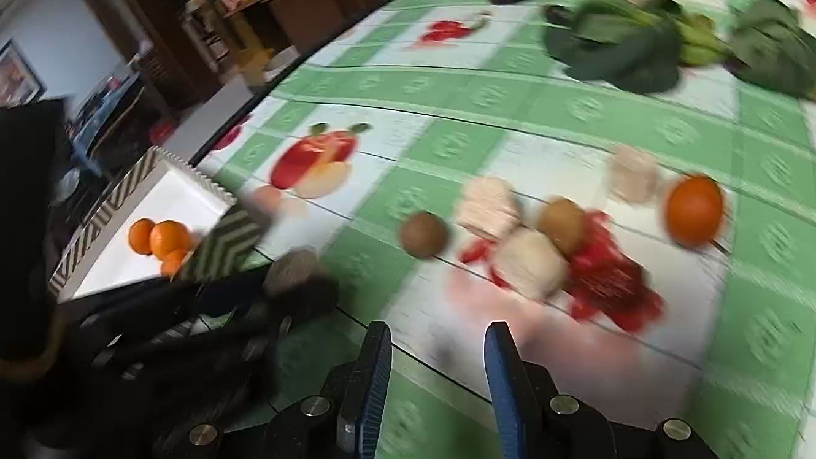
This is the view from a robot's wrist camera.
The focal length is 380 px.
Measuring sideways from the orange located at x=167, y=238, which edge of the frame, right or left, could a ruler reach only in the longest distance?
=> right
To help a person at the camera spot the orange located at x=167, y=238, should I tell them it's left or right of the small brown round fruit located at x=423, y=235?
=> left
